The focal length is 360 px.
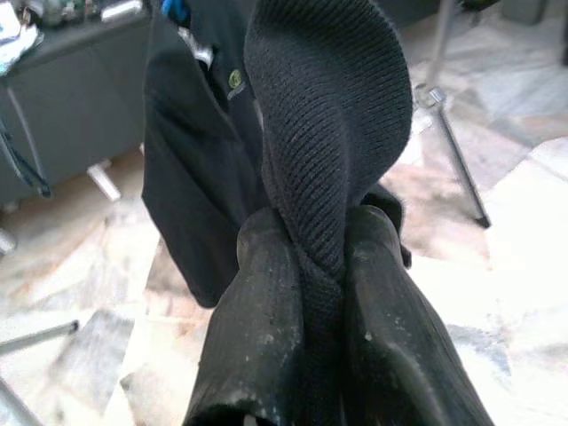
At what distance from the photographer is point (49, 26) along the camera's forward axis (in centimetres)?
97.0

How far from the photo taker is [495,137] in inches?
44.10

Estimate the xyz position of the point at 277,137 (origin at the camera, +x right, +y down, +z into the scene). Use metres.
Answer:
(-0.001, -0.015, 0.070)

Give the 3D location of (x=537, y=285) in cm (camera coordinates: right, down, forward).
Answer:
(56.9, 16.0, 79.3)

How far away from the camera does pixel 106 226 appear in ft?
4.01

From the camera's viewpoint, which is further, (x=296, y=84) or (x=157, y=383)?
(x=157, y=383)

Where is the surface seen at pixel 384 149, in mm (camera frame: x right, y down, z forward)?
(25, -16, 88)

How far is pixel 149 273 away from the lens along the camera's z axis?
104.6cm

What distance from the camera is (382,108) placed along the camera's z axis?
84mm

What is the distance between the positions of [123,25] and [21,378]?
93.1 centimetres

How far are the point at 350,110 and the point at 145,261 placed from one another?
1.10 meters

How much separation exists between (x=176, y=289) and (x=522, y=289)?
0.86 metres

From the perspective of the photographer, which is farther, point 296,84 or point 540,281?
point 540,281

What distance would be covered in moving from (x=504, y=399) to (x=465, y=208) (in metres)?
0.48

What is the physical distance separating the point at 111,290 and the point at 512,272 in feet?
3.48

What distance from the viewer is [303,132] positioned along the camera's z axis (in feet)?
0.23

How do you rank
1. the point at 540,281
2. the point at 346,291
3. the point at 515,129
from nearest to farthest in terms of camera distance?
the point at 346,291 → the point at 540,281 → the point at 515,129

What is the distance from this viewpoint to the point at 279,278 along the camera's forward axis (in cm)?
6.0

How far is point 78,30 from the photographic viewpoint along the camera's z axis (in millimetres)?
897

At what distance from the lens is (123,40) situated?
90.6 cm

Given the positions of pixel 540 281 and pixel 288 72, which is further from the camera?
pixel 540 281

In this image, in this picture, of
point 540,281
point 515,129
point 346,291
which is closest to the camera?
point 346,291

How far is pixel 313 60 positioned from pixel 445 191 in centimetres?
104.5
